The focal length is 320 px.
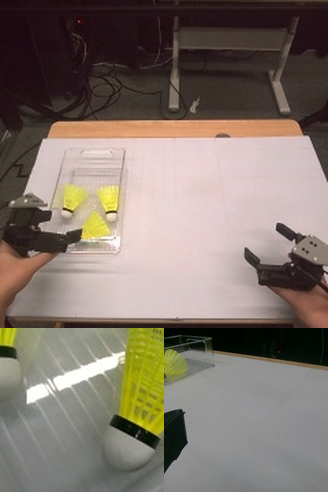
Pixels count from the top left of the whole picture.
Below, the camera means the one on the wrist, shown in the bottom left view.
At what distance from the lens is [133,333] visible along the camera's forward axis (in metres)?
0.16

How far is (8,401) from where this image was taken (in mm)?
184

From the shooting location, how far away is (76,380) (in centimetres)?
18.9

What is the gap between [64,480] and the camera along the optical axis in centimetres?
17.0

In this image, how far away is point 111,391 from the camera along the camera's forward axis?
188 mm

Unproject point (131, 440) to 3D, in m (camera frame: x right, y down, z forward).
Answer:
(0.023, 0.014, 0.147)

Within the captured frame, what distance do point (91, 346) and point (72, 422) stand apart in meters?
0.05

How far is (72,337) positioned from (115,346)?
0.088ft

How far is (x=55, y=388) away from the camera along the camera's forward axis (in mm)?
187

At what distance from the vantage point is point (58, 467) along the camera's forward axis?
0.17 m

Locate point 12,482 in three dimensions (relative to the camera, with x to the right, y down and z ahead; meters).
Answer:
(-0.033, 0.035, 0.169)

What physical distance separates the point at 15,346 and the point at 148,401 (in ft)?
0.29

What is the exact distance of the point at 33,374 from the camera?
190 millimetres

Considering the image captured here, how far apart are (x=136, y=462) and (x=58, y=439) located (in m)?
0.05

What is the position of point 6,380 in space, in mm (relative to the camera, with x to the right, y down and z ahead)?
(-35, -14, 162)

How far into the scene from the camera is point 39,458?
17.4 centimetres

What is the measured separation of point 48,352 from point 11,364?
1.42 inches

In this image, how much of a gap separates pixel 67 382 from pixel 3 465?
0.183 feet
